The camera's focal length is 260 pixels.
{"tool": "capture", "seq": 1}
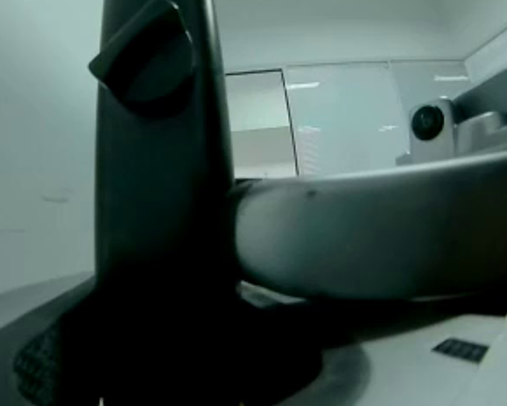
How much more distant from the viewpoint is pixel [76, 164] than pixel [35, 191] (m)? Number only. 0.16
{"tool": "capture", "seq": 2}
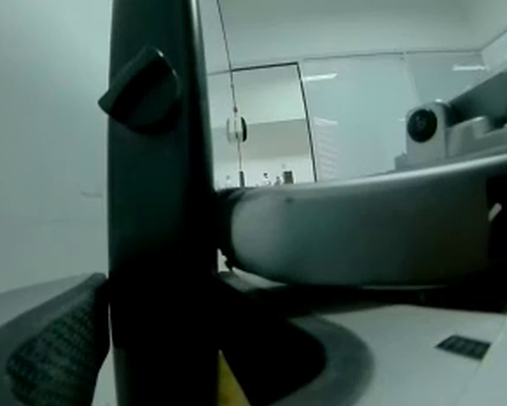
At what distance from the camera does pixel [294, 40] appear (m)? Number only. 2.56
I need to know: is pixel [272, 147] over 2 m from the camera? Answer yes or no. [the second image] Yes.
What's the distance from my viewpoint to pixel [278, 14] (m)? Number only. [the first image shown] 2.53
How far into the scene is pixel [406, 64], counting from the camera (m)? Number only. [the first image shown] 2.73
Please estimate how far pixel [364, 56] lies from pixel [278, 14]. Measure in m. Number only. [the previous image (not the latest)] 1.05
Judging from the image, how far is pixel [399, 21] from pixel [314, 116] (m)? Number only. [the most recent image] 1.58
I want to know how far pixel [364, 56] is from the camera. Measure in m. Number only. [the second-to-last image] 2.67
